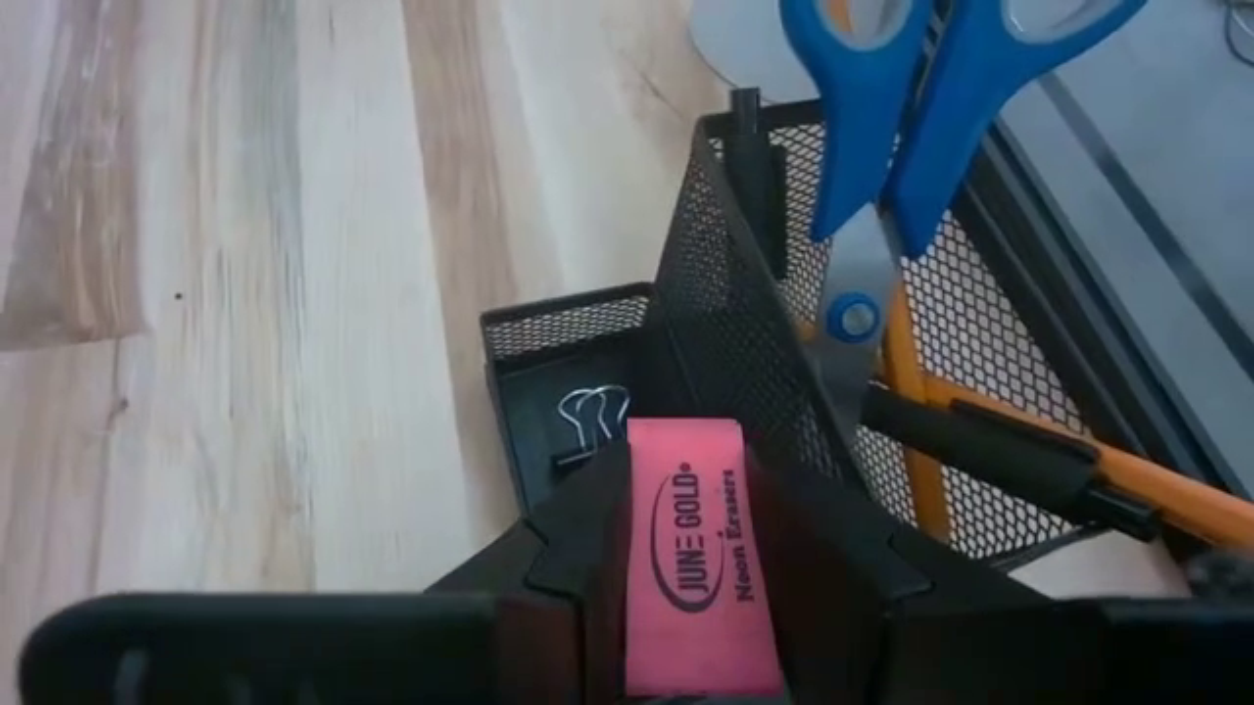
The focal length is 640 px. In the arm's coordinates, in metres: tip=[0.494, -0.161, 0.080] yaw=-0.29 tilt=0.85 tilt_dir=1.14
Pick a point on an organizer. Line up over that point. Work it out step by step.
Organizer: pixel (782, 373)
Going straight down, the gripper lands at: (690, 463)
Gap right in the image ≈ 0.020 m
Gap up in the image ≈ 0.018 m
Image right, in the arm's axes = (cos(yaw), sin(yaw)) = (cos(-0.29), sin(-0.29)) = (0.958, -0.286)
Image up, in the arm's axes = (-sin(yaw), cos(yaw)) = (0.286, 0.958)
Move = gap right · image right + gap up · image up = 0.020 · (0.958, -0.286) + 0.018 · (0.286, 0.958) = (0.024, 0.012) m
Target = tip + move = (0.494, -0.161) + (0.024, 0.012) = (0.518, -0.149) m
Distance to move = √(0.024² + 0.012²) = 0.027 m
Lined up before the move (within 0.02 m)? 0.027 ≥ 0.02, so no
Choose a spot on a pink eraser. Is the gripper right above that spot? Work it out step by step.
Pink eraser: pixel (684, 559)
Going straight down, the gripper lands at: (690, 463)
Gap right in the image ≈ -0.004 m
Gap up in the image ≈ -0.018 m
Image right, in the arm's axes = (cos(yaw), sin(yaw)) = (cos(-0.29), sin(-0.29)) = (0.958, -0.286)
Image up, in the arm's axes = (-sin(yaw), cos(yaw)) = (0.286, 0.958)
Move = gap right · image right + gap up · image up = -0.004 · (0.958, -0.286) + (-0.018) · (0.286, 0.958) = (-0.009, -0.016) m
Target = tip + move = (0.494, -0.161) + (-0.009, -0.016) = (0.485, -0.177) m
Distance to move = √((-0.009)² + (-0.016)²) = 0.018 m
Lined up (within 0.02 m)? 0.018 < 0.02, so yes
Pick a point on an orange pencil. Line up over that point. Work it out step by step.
Orange pencil: pixel (1157, 500)
Going straight down, the gripper lands at: (690, 463)
Gap right in the image ≈ 0.073 m
Gap up in the image ≈ -0.007 m
Image right, in the arm's axes = (cos(yaw), sin(yaw)) = (cos(-0.29), sin(-0.29)) = (0.958, -0.286)
Image up, in the arm's axes = (-sin(yaw), cos(yaw)) = (0.286, 0.958)
Move = gap right · image right + gap up · image up = 0.073 · (0.958, -0.286) + (-0.007) · (0.286, 0.958) = (0.068, -0.028) m
Target = tip + move = (0.494, -0.161) + (0.068, -0.028) = (0.562, -0.189) m
Distance to move = √(0.068² + (-0.028)²) = 0.074 m
Lined up before the move (within 0.02 m)? 0.074 ≥ 0.02, so no
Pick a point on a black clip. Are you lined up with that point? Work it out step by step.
Black clip: pixel (588, 416)
Going straight down, the gripper lands at: (690, 463)
Gap right in the image ≈ -0.010 m
Gap up in the image ≈ 0.043 m
Image right, in the arm's axes = (cos(yaw), sin(yaw)) = (cos(-0.29), sin(-0.29)) = (0.958, -0.286)
Image up, in the arm's axes = (-sin(yaw), cos(yaw)) = (0.286, 0.958)
Move = gap right · image right + gap up · image up = -0.010 · (0.958, -0.286) + 0.043 · (0.286, 0.958) = (0.003, 0.044) m
Target = tip + move = (0.494, -0.161) + (0.003, 0.044) = (0.497, -0.117) m
Distance to move = √(0.003² + 0.044²) = 0.044 m
Lined up (within 0.02 m)? 0.044 ≥ 0.02, so no
